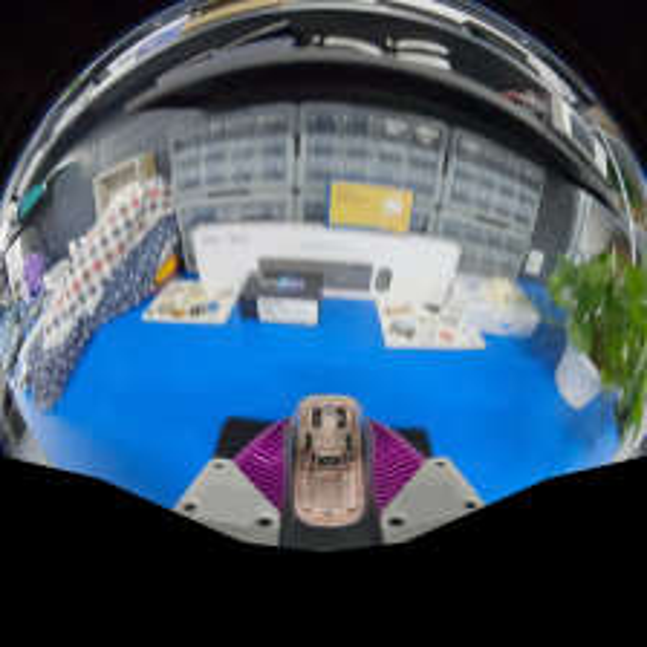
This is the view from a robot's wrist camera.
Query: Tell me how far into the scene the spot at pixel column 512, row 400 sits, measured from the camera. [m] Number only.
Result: 0.317
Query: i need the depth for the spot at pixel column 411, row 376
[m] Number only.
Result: 0.362
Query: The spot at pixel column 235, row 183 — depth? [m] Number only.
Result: 0.443
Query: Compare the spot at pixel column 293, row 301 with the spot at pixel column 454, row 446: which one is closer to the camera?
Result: spot at pixel column 454, row 446
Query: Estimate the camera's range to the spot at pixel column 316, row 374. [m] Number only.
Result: 0.363
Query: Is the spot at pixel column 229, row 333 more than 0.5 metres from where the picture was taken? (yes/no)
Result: no
